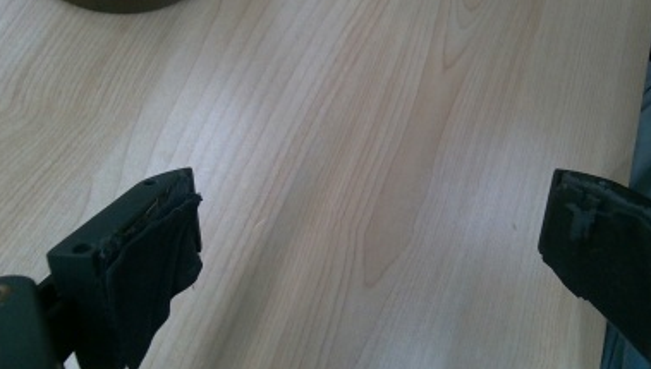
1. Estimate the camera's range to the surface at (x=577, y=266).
0.076m
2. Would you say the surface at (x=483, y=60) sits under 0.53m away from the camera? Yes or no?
Yes
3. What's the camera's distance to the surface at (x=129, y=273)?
0.069m
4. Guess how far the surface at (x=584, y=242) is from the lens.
0.075m
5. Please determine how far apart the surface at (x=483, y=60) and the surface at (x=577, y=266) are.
0.169m
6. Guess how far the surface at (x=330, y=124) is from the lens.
0.187m
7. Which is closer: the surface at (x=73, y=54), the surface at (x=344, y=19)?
The surface at (x=73, y=54)
